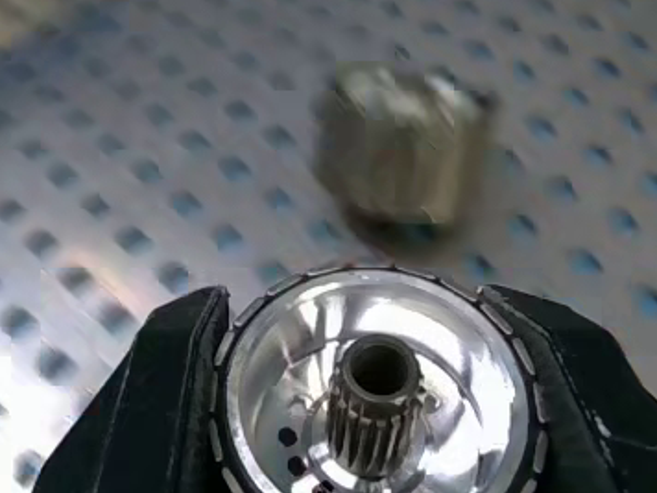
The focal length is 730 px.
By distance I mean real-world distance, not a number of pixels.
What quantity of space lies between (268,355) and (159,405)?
0.70 inches

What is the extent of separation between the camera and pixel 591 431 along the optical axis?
69 mm

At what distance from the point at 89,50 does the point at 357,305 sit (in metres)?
0.150

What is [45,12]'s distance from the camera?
218mm

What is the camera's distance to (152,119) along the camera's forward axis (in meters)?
0.186

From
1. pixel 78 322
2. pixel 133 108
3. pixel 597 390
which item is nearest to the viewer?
pixel 597 390

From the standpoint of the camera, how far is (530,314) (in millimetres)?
88

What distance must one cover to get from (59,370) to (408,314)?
0.082m

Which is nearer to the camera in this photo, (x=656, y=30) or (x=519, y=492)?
(x=519, y=492)

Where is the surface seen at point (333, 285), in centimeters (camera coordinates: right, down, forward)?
(0.0, 0.5, 9.0)

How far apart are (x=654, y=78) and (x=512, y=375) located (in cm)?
13.9

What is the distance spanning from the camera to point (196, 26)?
0.211 meters

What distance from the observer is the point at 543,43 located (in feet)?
0.661

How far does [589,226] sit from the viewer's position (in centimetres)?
16.1

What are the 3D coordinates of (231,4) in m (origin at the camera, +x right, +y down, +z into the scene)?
(-0.030, -0.073, 0.218)

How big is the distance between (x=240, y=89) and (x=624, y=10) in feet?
0.364

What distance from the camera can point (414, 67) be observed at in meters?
0.196

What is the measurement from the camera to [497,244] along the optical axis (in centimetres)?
15.7

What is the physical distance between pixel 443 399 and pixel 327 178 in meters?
0.087

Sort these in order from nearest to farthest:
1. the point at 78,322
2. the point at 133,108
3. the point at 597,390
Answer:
the point at 597,390
the point at 78,322
the point at 133,108

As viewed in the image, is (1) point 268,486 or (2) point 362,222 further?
(2) point 362,222

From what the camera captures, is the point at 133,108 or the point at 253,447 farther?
the point at 133,108

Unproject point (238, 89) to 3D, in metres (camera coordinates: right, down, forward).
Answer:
(-0.024, -0.042, 0.193)
